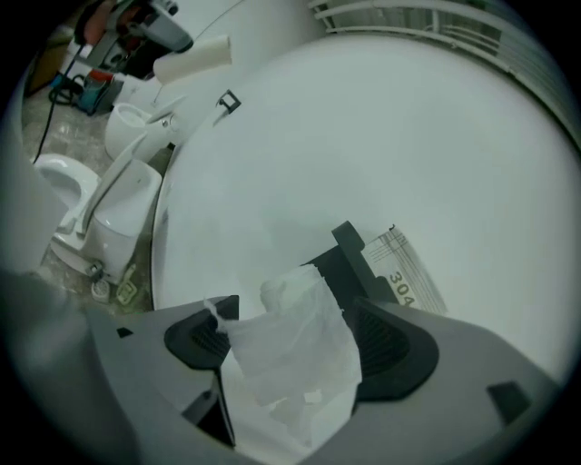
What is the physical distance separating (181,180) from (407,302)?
3.491 feet

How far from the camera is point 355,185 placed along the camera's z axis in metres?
0.22

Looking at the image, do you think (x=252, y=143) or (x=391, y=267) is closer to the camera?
(x=391, y=267)

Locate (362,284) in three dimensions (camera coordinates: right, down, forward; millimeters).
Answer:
(60, 46, 104)

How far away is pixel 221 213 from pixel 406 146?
47.5 centimetres

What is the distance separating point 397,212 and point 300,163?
0.712 ft

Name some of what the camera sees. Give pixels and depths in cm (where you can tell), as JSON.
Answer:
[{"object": "holder", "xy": [349, 256], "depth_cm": 11.5}, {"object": "roll", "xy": [295, 359]}]

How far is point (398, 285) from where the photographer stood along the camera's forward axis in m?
0.11

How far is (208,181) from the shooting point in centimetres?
47.8

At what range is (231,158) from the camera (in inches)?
17.34

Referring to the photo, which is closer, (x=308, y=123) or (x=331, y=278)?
(x=331, y=278)

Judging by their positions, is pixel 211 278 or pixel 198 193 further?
pixel 198 193

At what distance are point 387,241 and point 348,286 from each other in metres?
0.09

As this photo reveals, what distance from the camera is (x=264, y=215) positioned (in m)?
0.30

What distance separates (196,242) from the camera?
15.94 inches

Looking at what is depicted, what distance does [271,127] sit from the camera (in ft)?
1.27

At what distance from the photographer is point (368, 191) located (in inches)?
8.35

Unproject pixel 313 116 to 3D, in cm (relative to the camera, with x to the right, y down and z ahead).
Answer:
(6.1, -31.9, 31.8)
